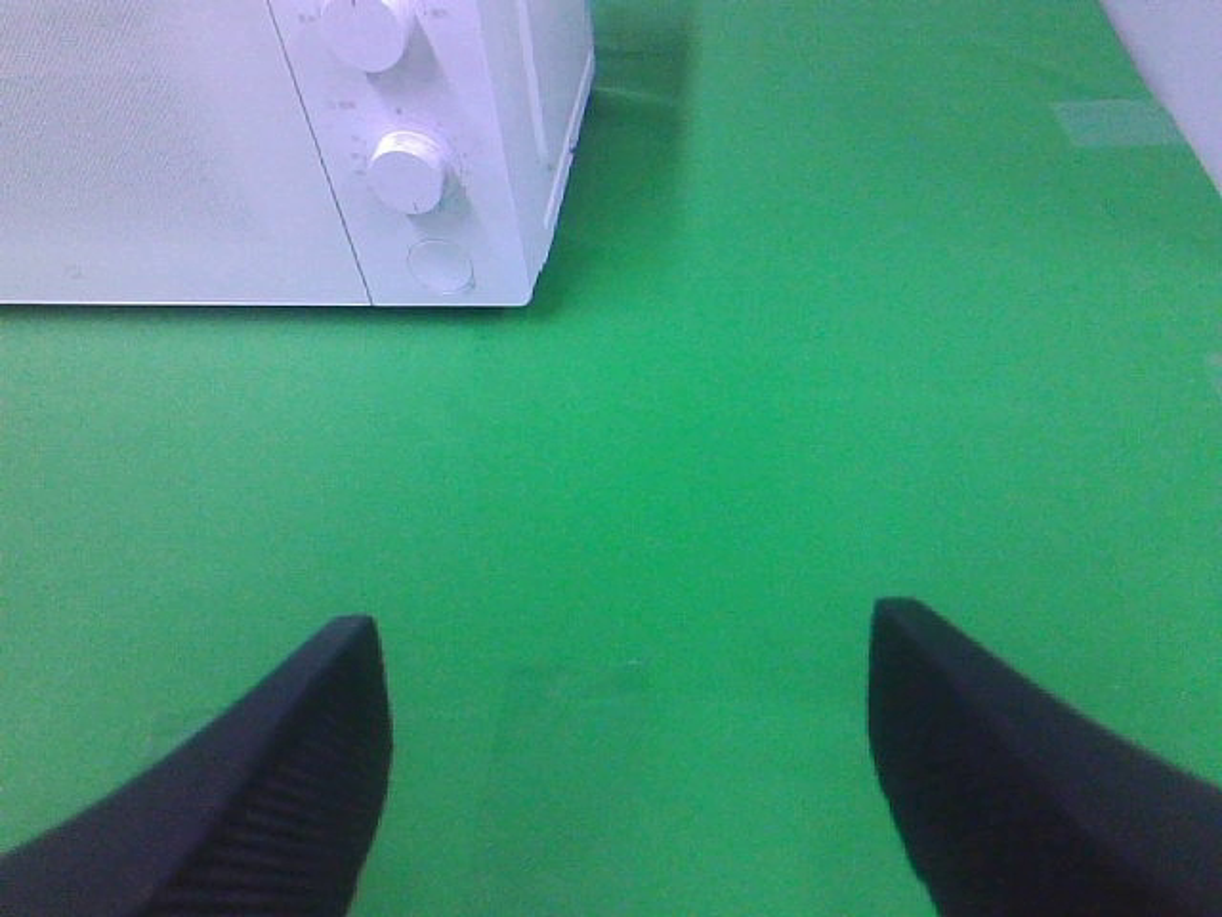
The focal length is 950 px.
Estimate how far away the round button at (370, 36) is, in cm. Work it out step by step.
Real size: about 3.7 cm
Edge pixels: (323, 36), (409, 36)
Size in pixels = 409 - 323 = 86 px
Depth = focal length * real size / size in pixels = 950 * 3.7 / 86 = 40.9 cm
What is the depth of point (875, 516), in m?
0.426
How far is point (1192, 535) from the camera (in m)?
0.413
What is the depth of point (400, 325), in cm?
53.2
